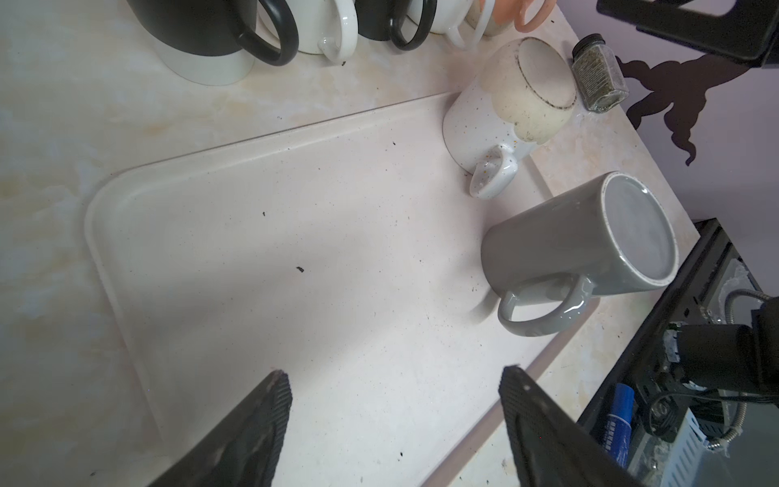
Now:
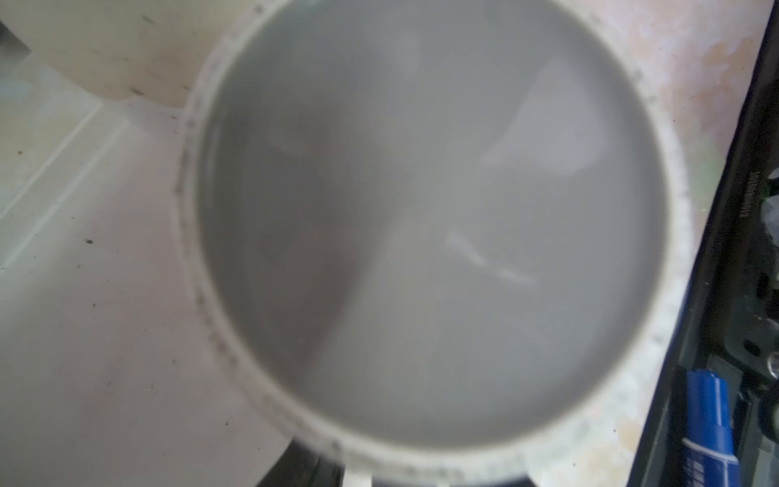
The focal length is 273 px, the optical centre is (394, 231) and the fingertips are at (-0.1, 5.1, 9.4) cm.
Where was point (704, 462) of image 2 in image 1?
[616, 422]
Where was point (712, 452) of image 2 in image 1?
[621, 418]
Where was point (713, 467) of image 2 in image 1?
[620, 424]
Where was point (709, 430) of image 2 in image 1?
[622, 409]
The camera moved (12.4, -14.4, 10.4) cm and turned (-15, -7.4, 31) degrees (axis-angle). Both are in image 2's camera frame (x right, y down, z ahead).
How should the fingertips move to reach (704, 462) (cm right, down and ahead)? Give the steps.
Same point in image 1: (616, 422)
Lens distortion: small
With the camera's turn undone = (616, 422) rotated by (15, 7.4, -31) degrees = (712, 202)
Shift in y = 202 - 462 = -260 px
Pixels from centre = 202 - 231 = -29 px
Depth = (focal length * move down - pixels from centre * move ahead) / shift = (273 * (-14.4) - (-29) * 10.4) / (-260) = (-3931.2 - (-301.6)) / (-260) = -3629.6 / (-260) = 14.0 cm
Right of the camera: about 15.9 cm
Down from the camera: about 11.2 cm
From the fingertips = (right, down, depth) - fingertips = (15.9, 11.2, 14.0) - (-0.1, 5.1, 9.4) = (16.0, 6.1, 4.6) cm
Between the fingers? no
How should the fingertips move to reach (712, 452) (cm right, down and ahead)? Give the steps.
Same point in image 1: (621, 418)
Lens distortion: small
With the camera's turn undone = (621, 418) rotated by (15, 7.4, -31) degrees = (717, 196)
Shift in y = 196 - 452 = -256 px
Pixels from centre = 196 - 231 = -35 px
Depth = (focal length * move down - pixels from centre * move ahead) / shift = (273 * (-14.4) - (-35) * 10.4) / (-256) = (-3931.2 - (-364)) / (-256) = -3567.2 / (-256) = 13.9 cm
Right of the camera: about 16.2 cm
Down from the camera: about 10.6 cm
From the fingertips = (right, down, depth) - fingertips = (16.2, 10.6, 13.9) - (-0.1, 5.1, 9.4) = (16.3, 5.5, 4.5) cm
Between the fingers? no
